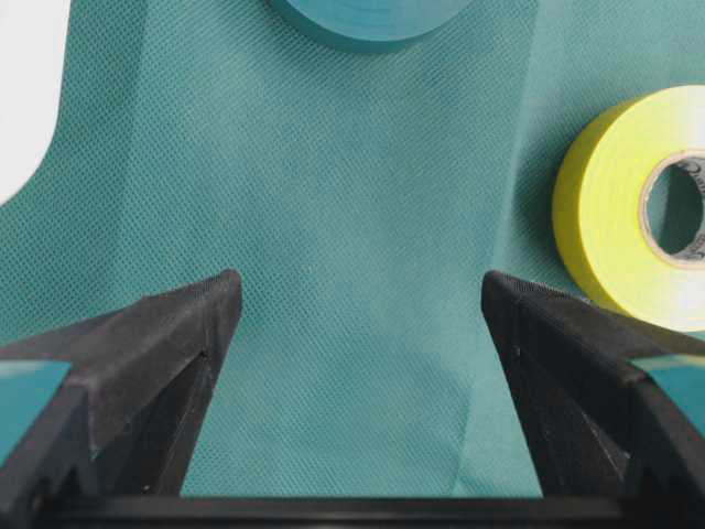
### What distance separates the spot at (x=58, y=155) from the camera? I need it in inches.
7.9 inches

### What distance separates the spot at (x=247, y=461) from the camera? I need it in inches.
8.4 inches

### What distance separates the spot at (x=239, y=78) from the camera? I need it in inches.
8.1 inches

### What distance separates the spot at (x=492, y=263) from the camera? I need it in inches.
8.7 inches

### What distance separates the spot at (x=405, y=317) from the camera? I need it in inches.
8.6 inches

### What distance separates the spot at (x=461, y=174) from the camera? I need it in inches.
8.6 inches

